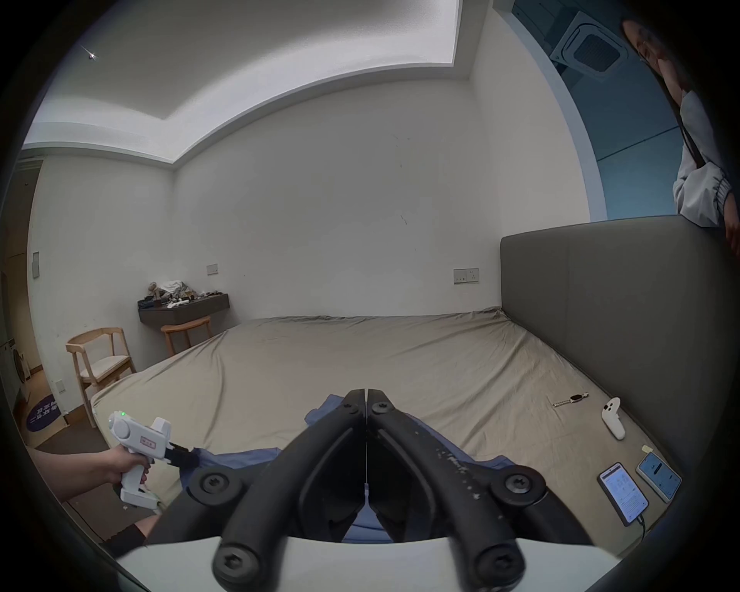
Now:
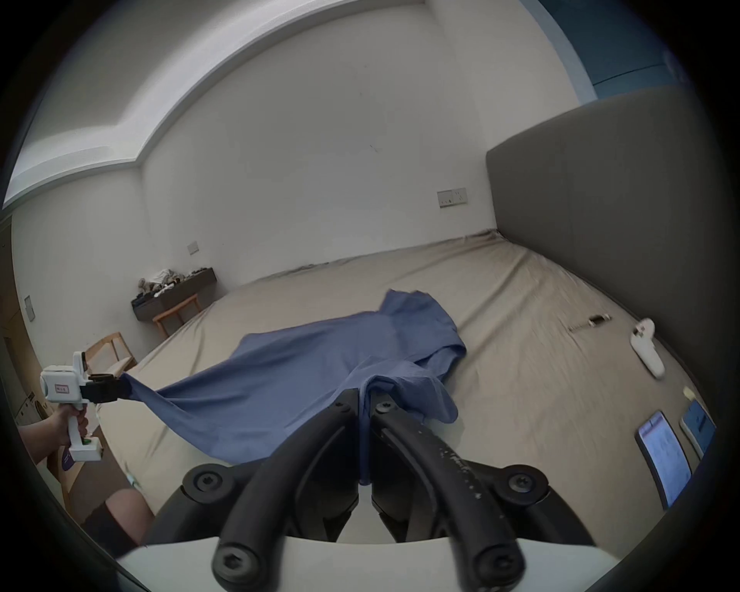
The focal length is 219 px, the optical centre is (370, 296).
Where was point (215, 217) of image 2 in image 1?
[241, 248]
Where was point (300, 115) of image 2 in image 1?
[342, 173]
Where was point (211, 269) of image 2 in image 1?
[226, 296]
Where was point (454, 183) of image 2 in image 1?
[470, 263]
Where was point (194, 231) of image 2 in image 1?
[216, 254]
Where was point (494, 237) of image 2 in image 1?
[498, 316]
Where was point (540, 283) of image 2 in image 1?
[535, 365]
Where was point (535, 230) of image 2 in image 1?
[535, 316]
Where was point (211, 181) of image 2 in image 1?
[245, 212]
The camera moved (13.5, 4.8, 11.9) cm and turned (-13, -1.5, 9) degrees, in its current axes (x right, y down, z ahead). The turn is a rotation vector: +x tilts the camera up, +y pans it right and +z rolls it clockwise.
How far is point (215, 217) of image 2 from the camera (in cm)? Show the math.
In image 1: (241, 248)
Lens distortion: too large to triangulate
Estimated depth ≈ 144.4 cm
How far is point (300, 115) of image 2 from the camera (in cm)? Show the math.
In image 1: (342, 173)
Lens distortion: too large to triangulate
Estimated depth ≈ 104.9 cm
